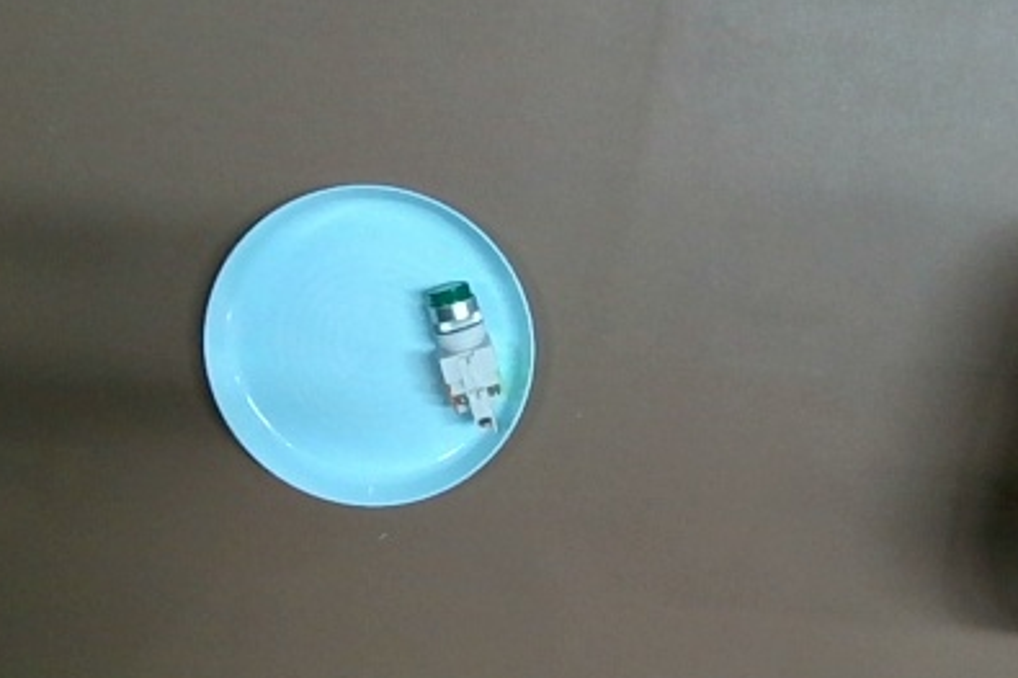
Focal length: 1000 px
1. i need the depth for the light blue plate
Roughly 570 mm
2. Width across the light blue plate, please.
Roughly 186 mm
